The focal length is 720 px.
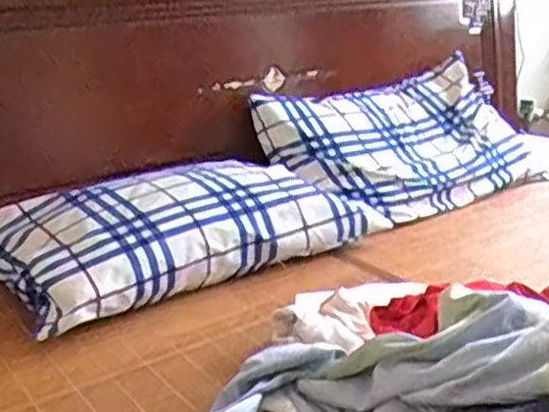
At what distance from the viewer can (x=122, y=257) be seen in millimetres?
1027

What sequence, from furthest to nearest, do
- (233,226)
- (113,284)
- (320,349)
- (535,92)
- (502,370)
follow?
(535,92)
(233,226)
(113,284)
(320,349)
(502,370)

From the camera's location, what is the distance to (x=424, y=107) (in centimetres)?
169.1

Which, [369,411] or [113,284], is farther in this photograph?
[113,284]

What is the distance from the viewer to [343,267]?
4.097 feet

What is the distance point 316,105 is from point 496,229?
1.556 ft

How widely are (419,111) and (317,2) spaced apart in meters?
0.34

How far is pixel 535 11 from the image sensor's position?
7.004 feet

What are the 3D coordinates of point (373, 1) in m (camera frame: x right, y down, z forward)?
(0.236, -0.490, 1.738)

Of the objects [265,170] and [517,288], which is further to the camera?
[265,170]

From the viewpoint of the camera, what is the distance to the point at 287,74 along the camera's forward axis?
1607 mm

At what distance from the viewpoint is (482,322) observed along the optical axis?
2.590ft

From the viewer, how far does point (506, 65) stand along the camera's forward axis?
1998 mm

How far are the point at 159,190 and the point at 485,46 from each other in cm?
113.4

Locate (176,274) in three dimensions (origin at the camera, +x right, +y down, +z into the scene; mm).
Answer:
(-147, 103, 1091)

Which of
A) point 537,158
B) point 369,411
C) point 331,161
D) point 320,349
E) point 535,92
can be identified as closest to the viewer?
point 369,411

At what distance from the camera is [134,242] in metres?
1.07

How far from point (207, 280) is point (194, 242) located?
0.07 metres

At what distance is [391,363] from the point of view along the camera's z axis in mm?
785

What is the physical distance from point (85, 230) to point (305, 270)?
1.202 feet

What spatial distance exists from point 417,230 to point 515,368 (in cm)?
70.4

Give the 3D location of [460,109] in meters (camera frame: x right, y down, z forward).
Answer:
(0.432, -0.225, 1.691)

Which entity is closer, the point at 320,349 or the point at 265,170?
the point at 320,349
